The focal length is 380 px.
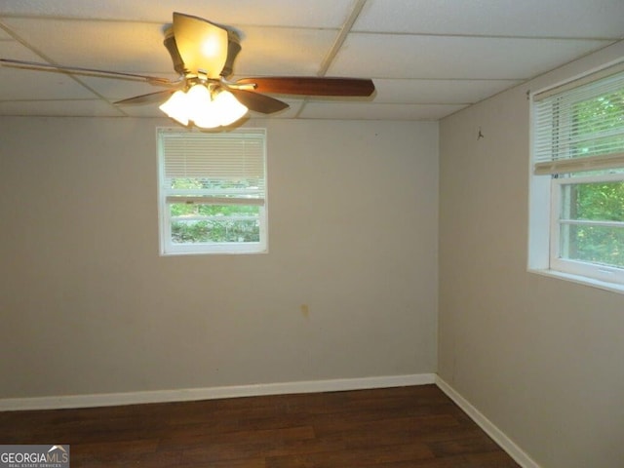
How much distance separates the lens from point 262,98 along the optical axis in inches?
62.7

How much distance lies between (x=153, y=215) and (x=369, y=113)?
179 cm

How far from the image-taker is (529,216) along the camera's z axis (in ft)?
6.86

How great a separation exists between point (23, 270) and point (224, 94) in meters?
2.38

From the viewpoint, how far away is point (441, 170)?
10.0 ft

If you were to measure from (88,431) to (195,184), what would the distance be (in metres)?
1.87

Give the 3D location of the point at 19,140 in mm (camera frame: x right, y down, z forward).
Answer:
(-2110, -671, 2701)

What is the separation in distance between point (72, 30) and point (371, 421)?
2.75m

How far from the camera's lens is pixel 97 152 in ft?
9.07

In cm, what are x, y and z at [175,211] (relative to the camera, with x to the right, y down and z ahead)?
(-108, -18, 297)

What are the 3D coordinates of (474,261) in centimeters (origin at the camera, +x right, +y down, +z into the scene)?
(114, 19, 263)

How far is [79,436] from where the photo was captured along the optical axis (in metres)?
2.47

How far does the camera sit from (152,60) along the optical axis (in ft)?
5.61

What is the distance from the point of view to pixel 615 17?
1366 millimetres

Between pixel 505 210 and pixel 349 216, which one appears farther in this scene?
pixel 349 216

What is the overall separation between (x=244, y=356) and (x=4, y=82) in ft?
7.59

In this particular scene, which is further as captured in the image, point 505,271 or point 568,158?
point 505,271

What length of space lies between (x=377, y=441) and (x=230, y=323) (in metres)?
1.35

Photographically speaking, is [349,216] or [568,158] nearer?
[568,158]

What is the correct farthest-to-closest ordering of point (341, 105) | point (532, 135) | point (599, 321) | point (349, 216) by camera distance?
point (349, 216) → point (341, 105) → point (532, 135) → point (599, 321)

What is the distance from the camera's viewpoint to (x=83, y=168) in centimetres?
276

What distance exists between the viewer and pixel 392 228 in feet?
10.1

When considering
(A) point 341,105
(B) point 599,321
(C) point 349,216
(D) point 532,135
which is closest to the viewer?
(B) point 599,321
